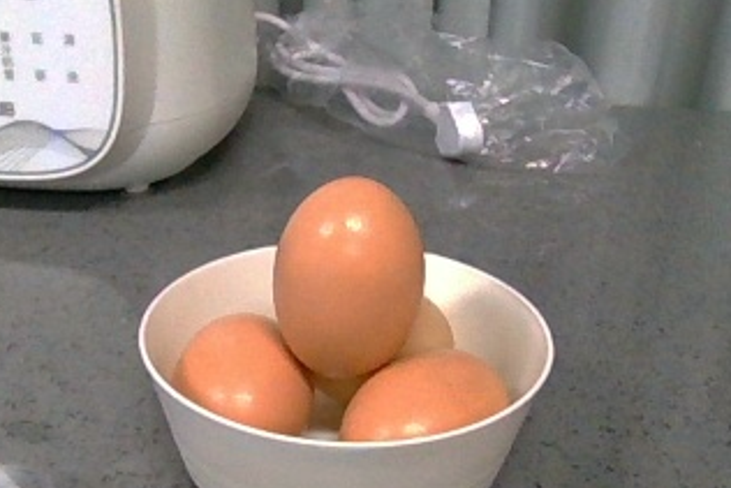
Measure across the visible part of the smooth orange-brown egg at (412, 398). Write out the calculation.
Actual span ≈ 4.4 cm
Opposite edges: (345, 415), (497, 377)
Apparent span = √((497 − 345)² + (415 − 377)²) = 157 px
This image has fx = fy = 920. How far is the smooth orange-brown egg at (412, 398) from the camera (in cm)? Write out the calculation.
Distance from the camera = focal length × actual span ÷ apparent span = 920 × 4.4 ÷ 157 = 25.8 cm
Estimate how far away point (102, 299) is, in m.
0.38
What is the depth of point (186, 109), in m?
0.45
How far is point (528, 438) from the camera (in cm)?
30.0
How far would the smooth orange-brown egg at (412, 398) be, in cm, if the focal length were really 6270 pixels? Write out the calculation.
Distance from the camera = focal length × actual span ÷ apparent span = 6270 × 4.4 ÷ 157 = 175.7 cm
